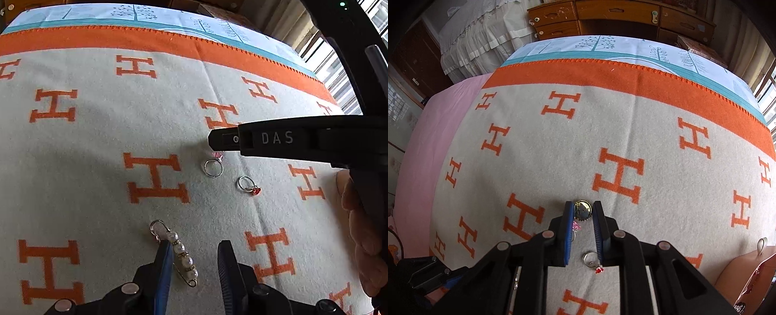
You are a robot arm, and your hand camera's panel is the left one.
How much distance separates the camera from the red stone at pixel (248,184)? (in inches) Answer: 7.8 in
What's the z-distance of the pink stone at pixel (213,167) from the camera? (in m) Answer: 0.195 m
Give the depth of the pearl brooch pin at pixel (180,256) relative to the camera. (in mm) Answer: 141 mm
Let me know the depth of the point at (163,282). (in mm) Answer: 82 mm
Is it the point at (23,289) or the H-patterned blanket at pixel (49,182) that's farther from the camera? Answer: the H-patterned blanket at pixel (49,182)
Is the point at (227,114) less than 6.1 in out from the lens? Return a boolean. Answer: false
